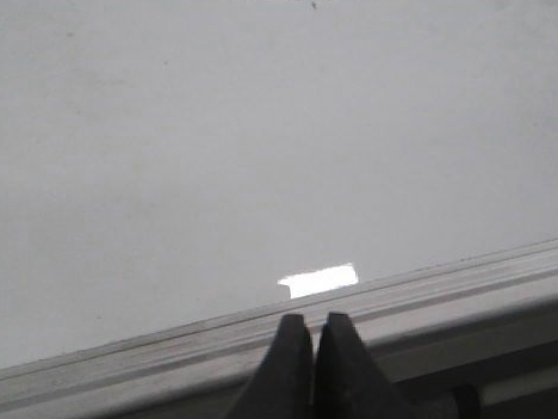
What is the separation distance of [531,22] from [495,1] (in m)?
0.01

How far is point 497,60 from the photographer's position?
194mm

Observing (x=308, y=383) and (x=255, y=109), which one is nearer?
(x=308, y=383)

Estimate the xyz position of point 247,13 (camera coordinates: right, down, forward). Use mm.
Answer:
(-10, -62, 187)

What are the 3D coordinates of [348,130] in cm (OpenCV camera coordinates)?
(2.2, -2.5, 18.7)

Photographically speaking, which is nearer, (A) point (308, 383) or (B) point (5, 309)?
(A) point (308, 383)

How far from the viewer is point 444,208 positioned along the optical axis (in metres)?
0.19

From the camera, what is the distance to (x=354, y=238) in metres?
0.18

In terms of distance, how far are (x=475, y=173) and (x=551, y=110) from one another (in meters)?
0.04

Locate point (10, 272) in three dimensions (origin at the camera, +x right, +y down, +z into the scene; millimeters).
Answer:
(-76, 18, 174)

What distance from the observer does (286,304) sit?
18.0 cm

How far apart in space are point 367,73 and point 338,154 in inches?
1.14

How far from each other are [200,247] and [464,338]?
0.277 ft

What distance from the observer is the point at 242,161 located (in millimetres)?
183

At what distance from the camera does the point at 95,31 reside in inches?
7.18

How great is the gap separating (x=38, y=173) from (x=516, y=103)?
15.3 cm

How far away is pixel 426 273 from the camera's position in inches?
7.24

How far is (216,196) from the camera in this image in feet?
0.59

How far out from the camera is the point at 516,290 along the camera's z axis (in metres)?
0.18

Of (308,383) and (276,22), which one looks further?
(276,22)
